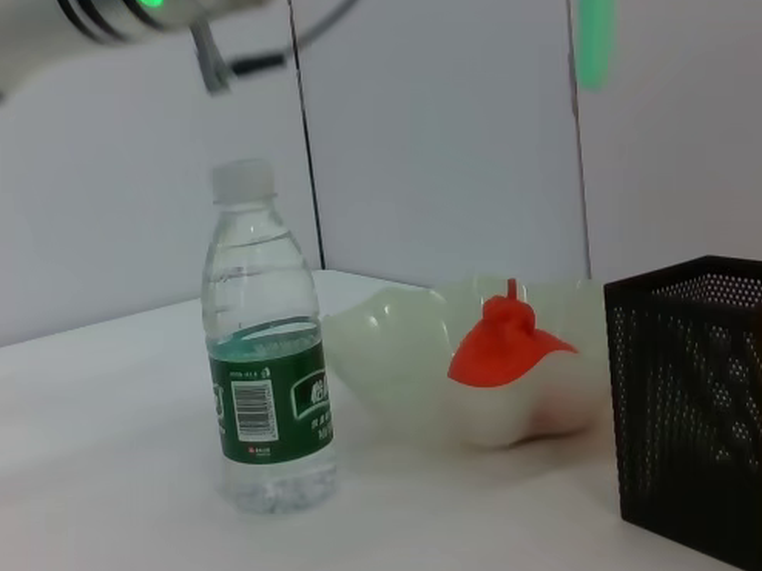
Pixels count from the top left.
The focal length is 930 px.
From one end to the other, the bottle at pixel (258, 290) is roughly 177 millimetres.
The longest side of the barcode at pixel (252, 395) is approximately 31 millimetres.
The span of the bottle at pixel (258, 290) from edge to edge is 57 millimetres.
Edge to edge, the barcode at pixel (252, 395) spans 20 millimetres.
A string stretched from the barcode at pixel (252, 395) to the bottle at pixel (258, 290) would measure 52 millimetres.
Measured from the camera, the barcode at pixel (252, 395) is 460 millimetres away.
